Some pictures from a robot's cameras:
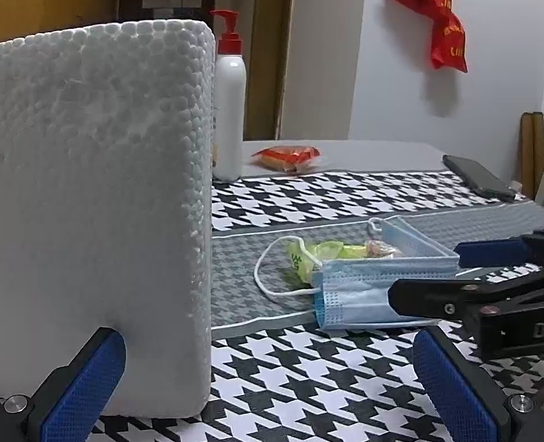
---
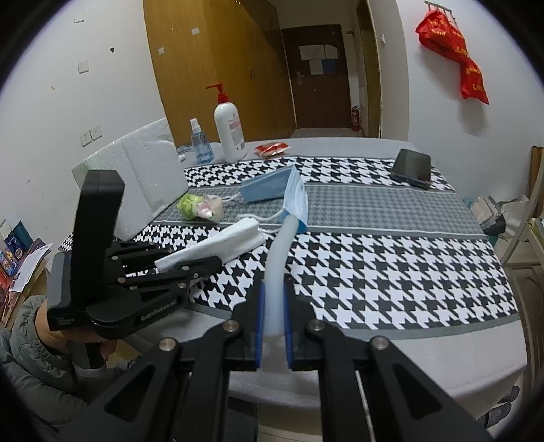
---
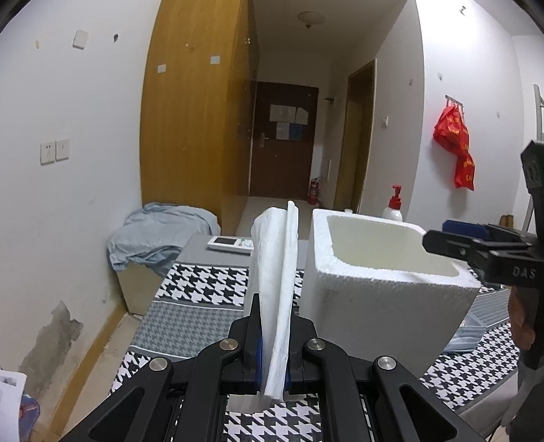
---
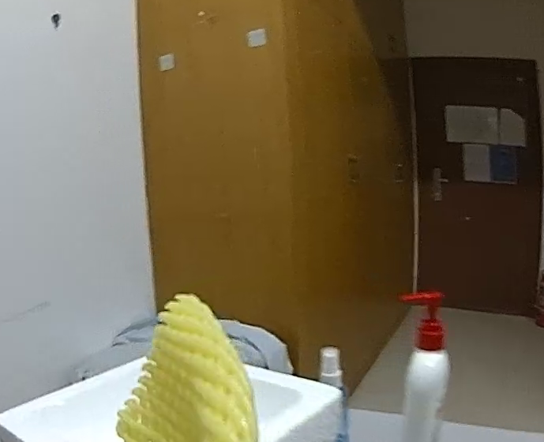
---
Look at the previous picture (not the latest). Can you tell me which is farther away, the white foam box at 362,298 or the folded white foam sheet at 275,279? The white foam box
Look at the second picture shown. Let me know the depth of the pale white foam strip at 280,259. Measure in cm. 13.7 centimeters
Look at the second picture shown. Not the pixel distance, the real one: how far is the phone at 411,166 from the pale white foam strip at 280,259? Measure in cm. 34.3 centimeters
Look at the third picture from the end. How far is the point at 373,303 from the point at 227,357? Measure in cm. 14.3 centimeters
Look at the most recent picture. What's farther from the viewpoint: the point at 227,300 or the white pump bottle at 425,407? The point at 227,300
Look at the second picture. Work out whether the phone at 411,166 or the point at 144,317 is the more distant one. The phone at 411,166
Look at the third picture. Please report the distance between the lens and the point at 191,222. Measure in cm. 126.4 centimeters
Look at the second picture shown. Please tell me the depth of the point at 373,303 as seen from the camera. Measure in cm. 16.0 centimeters
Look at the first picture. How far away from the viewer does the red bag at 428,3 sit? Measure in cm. 116.9 centimeters
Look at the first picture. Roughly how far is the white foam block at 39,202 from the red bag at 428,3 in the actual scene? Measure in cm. 160.7 centimeters
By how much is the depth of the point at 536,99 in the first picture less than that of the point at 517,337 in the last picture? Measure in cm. 126.7 centimeters
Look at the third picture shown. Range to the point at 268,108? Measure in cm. 355.3 centimeters
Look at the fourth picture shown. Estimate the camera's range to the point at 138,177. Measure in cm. 176.4 centimeters
